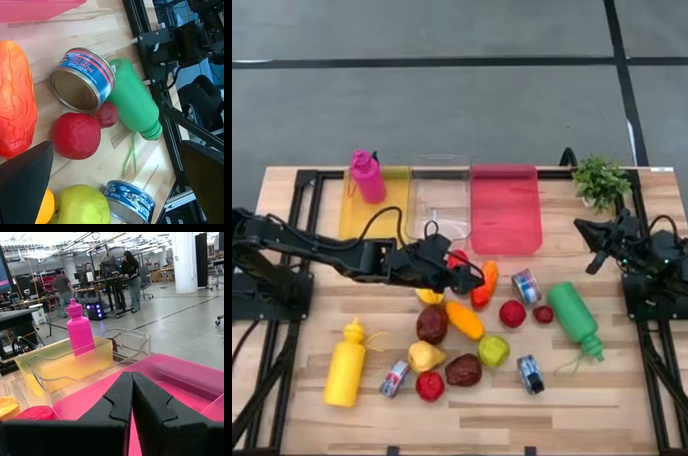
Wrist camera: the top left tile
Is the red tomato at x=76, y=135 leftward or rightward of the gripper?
left
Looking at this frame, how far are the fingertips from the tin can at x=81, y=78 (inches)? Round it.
6
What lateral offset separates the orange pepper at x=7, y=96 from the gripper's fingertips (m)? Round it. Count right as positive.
-0.10
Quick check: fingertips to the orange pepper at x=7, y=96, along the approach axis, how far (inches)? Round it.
3
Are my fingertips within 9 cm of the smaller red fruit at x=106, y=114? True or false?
False.
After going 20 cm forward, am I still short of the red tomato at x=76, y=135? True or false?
False.
